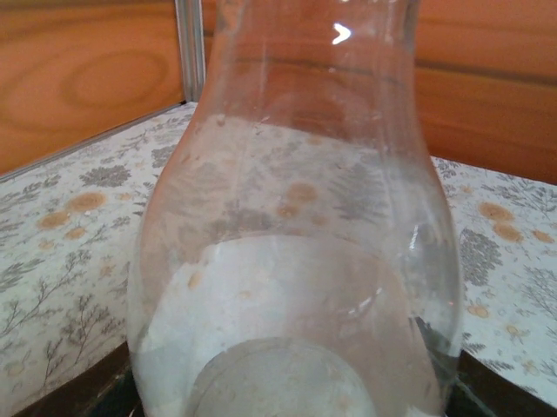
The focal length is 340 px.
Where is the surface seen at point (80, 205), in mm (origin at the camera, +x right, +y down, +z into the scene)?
(-225, -3, 381)

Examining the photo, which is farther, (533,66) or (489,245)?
(533,66)

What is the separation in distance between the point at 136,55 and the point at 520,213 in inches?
25.27

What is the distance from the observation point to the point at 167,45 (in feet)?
2.14

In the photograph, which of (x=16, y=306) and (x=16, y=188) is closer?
(x=16, y=306)

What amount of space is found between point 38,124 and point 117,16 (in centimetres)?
21.5

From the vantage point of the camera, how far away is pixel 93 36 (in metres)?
0.52

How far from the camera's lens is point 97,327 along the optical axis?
0.26m

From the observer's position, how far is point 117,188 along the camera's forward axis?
1.357ft

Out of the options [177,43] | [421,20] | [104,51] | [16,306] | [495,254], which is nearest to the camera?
[16,306]

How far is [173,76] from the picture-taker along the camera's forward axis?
691 mm

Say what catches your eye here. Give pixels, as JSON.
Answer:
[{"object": "shorter bottle", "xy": [287, 261]}]

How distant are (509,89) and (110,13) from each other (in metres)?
0.62

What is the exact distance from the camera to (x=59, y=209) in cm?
37.3

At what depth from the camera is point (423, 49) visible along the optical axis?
50.6cm

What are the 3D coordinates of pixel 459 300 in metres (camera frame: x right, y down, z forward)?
(0.157, 0.080, 0.292)

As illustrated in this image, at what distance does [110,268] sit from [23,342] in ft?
0.27

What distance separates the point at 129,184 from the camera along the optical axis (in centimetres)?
42.3
